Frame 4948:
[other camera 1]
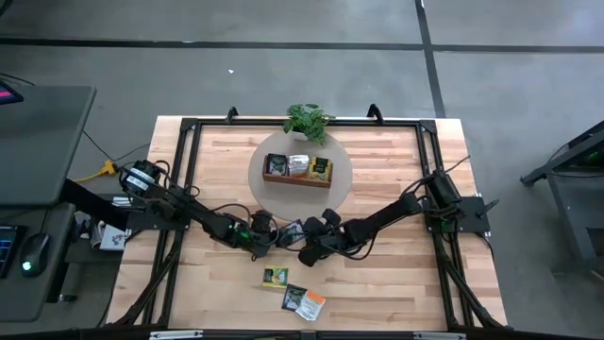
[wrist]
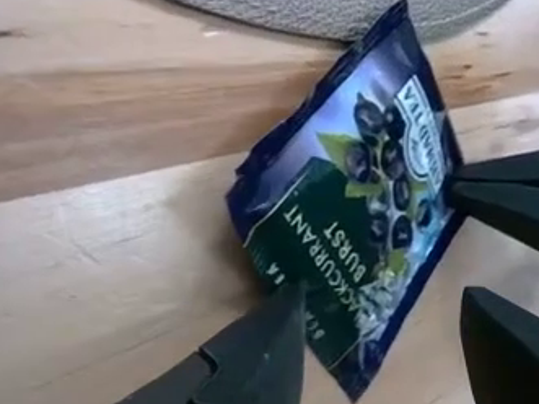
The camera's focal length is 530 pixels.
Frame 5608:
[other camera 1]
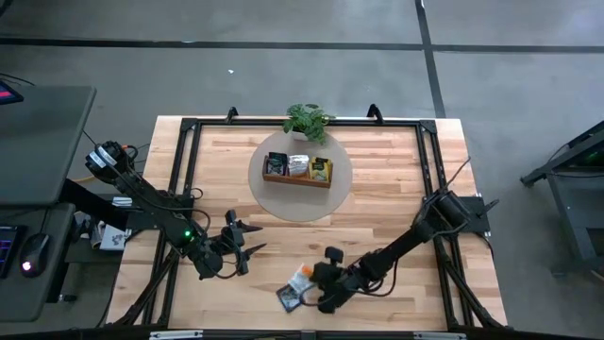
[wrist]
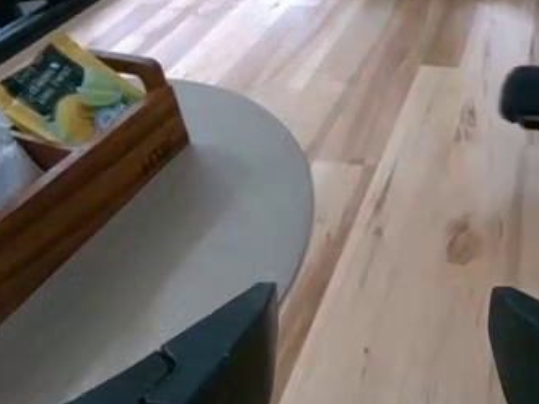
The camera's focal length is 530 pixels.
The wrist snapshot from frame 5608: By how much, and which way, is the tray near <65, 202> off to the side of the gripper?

17.1 cm left

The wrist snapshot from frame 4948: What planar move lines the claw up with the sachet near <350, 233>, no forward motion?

0.9 cm left, 1.1 cm up

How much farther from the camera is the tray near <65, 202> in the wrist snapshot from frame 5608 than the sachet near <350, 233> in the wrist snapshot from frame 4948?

17.8 cm

